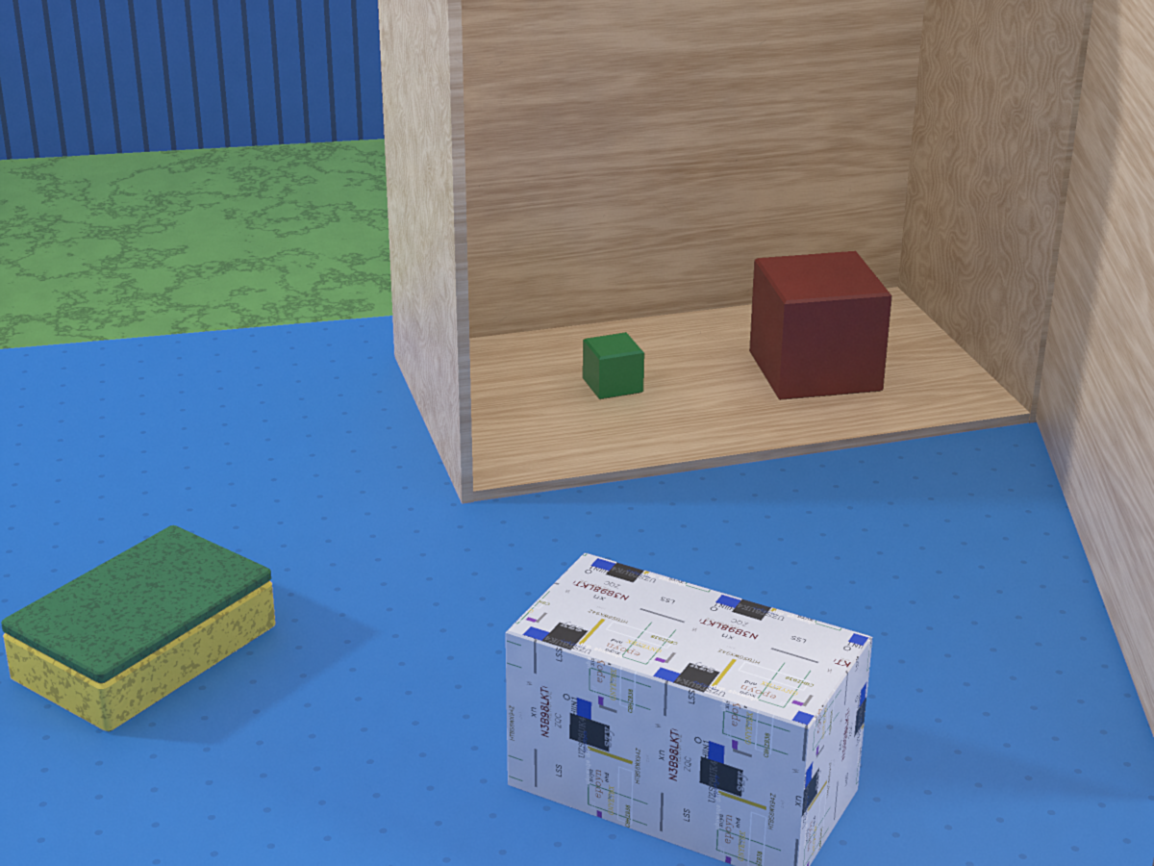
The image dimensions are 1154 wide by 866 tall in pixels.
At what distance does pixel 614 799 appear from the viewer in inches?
29.15

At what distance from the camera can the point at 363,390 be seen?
1.069m

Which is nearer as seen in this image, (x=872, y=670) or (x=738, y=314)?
(x=872, y=670)

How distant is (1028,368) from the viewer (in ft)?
3.384

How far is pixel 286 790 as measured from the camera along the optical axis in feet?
2.504

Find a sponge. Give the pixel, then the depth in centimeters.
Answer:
(138, 625), 80.9 centimeters

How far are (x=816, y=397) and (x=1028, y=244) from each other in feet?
0.461

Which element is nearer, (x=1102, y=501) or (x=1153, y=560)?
(x=1153, y=560)

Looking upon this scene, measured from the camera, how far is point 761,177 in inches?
44.04

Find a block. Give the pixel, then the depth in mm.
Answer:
[613, 366], 1038 mm

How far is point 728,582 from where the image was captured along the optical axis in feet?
2.947

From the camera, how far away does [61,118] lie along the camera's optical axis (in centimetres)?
369.3

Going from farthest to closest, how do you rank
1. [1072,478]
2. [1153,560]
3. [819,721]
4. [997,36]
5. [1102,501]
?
[997,36]
[1072,478]
[1102,501]
[1153,560]
[819,721]

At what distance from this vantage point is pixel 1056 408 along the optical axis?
987 mm

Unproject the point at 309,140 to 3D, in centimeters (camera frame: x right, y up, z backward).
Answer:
(-53.7, 58.8, -380.1)

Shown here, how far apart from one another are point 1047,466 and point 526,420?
0.911 ft

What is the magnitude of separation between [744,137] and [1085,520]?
0.319 meters

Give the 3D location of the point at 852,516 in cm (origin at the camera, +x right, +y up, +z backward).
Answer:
(13.8, -4.2, -95.2)

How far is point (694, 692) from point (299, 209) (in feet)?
9.511
